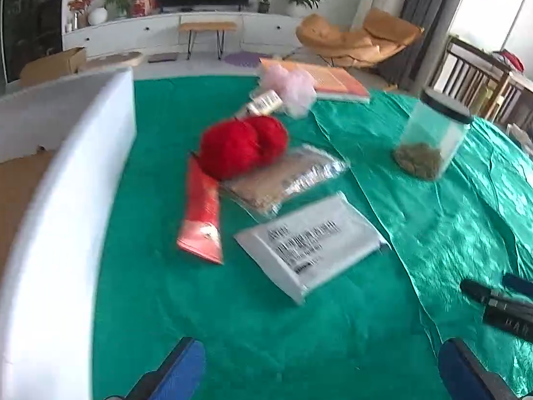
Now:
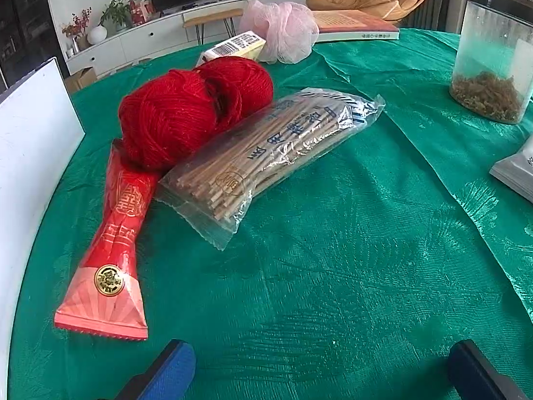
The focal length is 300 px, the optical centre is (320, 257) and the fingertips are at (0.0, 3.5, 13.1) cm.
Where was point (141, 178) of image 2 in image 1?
[215, 182]
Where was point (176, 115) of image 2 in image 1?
[243, 152]
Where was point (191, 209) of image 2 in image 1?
[244, 204]
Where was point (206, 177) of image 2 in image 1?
[255, 189]
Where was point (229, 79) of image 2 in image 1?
[268, 133]
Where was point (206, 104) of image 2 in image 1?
[256, 147]
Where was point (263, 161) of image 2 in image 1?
[287, 188]
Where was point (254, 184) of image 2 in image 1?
[281, 198]
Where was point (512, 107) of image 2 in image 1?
[433, 170]
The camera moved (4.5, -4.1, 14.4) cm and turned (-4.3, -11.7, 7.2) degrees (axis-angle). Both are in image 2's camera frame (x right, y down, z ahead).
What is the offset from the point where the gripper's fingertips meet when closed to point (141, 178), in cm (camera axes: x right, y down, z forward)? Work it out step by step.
Same point in image 1: (215, 182)
Lens distortion: too large to triangulate
Depth ≈ 14.2 cm
Right of the camera ≈ -10.1 cm
Down from the camera ≈ -4.4 cm
Offset = (right, down, depth) − fingertips = (-10.1, -4.4, 14.2) − (0.0, 3.5, 13.1) = (-10.1, -7.9, 1.1) cm
If I closed now, would that point be between the fingertips? no
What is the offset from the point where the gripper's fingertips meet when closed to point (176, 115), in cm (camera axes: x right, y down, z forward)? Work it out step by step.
Same point in image 1: (243, 152)
Lens distortion: too large to triangulate
Depth ≈ 13.6 cm
Right of the camera ≈ -7.9 cm
Down from the camera ≈ -7.7 cm
Offset = (right, down, depth) − fingertips = (-7.9, -7.7, 13.6) − (0.0, 3.5, 13.1) = (-7.9, -11.2, 0.5) cm
If I closed now, would that point be between the fingertips? no
